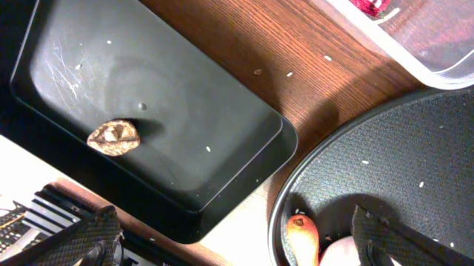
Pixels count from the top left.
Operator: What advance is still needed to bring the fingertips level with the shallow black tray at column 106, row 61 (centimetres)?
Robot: 16.5
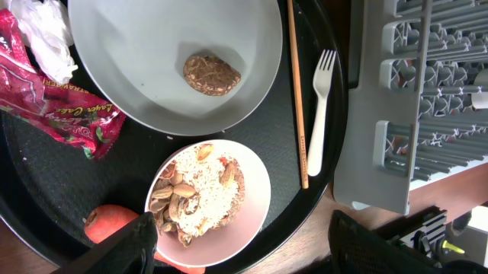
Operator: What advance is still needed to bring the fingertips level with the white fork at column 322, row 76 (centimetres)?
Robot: 24.2
